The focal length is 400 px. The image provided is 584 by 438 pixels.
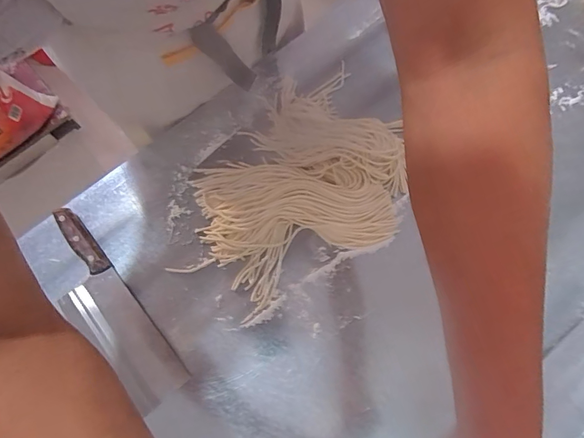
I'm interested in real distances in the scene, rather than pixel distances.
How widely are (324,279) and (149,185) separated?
1.058ft

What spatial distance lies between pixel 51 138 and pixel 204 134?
127.5cm

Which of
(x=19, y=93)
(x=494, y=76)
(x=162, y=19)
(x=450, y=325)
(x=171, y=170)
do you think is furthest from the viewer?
(x=19, y=93)

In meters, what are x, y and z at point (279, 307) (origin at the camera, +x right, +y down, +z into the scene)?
(-0.018, 0.129, 0.575)

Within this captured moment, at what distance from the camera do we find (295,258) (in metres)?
0.597

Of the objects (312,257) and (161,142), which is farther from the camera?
(161,142)

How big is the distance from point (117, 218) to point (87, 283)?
0.363ft

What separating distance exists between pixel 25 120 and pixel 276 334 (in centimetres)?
140.5

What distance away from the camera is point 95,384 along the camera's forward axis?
0.306m

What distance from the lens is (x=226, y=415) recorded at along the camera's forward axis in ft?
1.751

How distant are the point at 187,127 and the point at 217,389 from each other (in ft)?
1.386

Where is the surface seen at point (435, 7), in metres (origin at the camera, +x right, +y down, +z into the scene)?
(0.080, -0.119, 0.226)

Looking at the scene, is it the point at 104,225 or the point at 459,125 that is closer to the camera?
the point at 459,125

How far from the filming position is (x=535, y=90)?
247mm

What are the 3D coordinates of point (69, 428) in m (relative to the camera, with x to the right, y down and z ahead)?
(-0.157, 0.147, 0.273)

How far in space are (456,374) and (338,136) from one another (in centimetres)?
40.4

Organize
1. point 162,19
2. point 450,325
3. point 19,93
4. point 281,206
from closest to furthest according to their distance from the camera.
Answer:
point 450,325 → point 162,19 → point 281,206 → point 19,93

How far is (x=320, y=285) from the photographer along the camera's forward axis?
1.931 feet

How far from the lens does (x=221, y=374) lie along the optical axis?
0.553 meters

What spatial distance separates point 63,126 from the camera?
1.616 metres

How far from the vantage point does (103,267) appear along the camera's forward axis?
0.581 metres

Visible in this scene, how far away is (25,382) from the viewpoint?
0.280m

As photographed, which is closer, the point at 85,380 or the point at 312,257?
the point at 85,380
